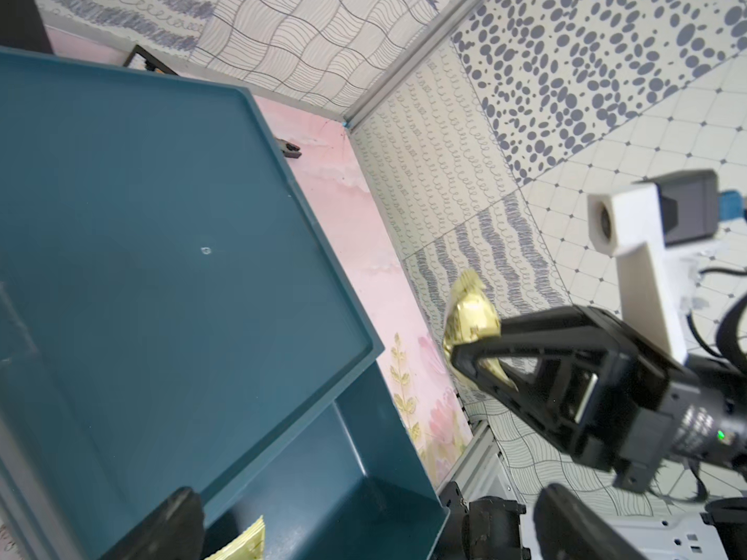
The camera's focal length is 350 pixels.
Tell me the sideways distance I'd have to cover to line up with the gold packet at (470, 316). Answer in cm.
right: 5.6 cm
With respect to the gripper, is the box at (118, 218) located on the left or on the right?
left
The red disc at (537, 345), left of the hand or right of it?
I can't answer that: there isn't a red disc in the photo.
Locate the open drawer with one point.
(379, 436)
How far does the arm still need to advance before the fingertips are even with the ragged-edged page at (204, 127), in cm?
I'd need a view that shows the ragged-edged page, and this one doesn't.
